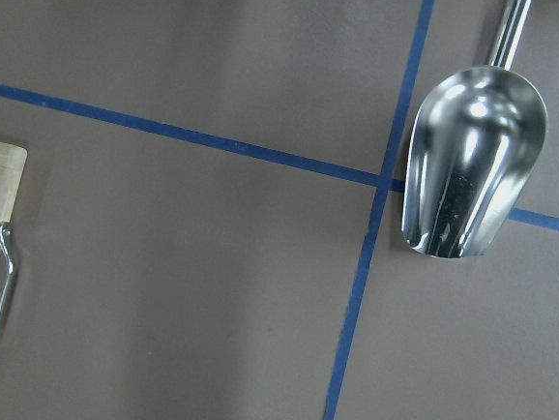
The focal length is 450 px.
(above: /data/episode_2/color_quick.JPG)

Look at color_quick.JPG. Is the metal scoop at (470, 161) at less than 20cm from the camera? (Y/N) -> N
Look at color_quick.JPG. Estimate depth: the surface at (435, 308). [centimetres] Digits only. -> 36.1
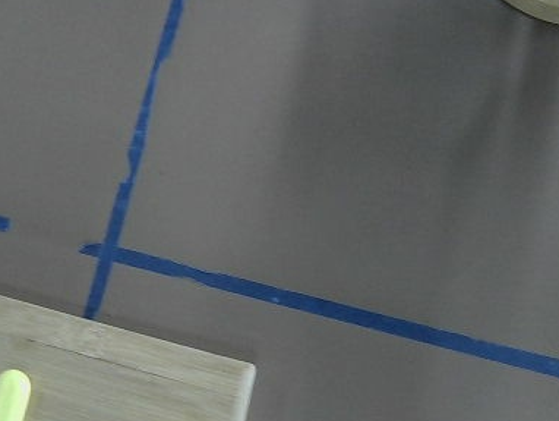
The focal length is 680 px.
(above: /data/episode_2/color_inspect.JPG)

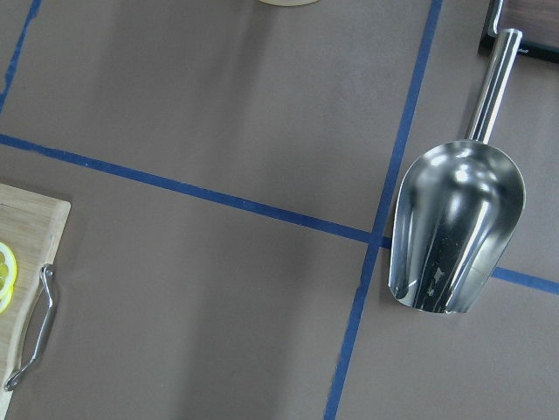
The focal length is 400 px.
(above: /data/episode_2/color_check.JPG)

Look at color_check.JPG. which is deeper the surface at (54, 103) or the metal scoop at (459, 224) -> surface at (54, 103)
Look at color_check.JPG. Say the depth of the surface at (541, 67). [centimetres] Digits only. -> 37.1
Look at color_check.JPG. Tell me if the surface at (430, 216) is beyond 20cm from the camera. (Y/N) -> Y
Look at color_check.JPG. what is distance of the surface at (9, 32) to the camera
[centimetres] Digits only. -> 41.8
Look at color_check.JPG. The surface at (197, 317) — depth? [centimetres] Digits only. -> 37.1
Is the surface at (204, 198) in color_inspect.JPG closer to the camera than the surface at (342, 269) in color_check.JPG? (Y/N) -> N
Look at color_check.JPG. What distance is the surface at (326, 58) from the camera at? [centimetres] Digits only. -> 38.8
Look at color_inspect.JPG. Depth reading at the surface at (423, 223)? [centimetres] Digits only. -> 39.9
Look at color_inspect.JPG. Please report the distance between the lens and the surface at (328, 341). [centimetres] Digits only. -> 40.0
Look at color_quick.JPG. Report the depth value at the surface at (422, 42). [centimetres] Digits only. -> 36.9
